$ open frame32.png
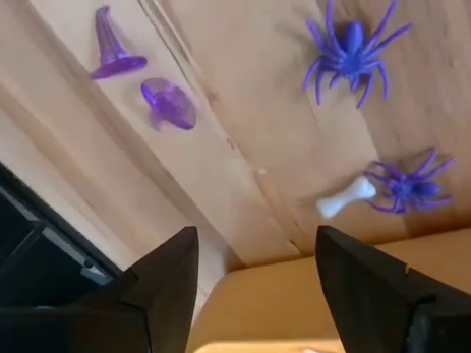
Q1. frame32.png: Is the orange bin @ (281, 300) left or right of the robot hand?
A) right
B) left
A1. A

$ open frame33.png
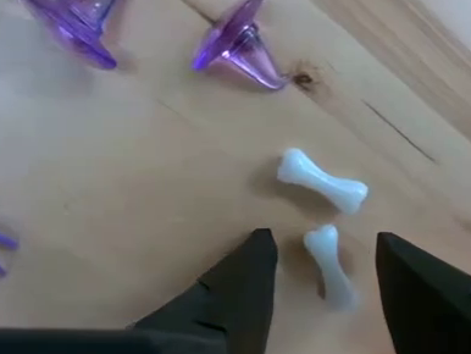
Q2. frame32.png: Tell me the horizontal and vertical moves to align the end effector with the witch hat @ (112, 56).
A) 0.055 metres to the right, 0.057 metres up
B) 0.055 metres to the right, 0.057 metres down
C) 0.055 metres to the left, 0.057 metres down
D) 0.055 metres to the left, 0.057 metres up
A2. D

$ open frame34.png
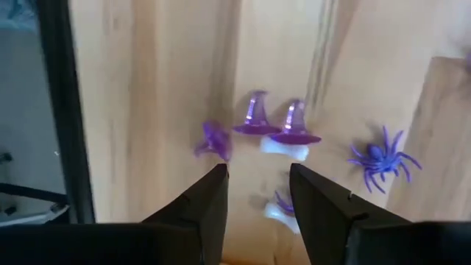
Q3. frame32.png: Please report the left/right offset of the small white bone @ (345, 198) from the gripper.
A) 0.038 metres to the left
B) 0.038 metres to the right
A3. B

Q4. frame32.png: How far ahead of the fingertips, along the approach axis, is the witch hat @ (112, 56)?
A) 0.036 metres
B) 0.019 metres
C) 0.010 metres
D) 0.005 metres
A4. A

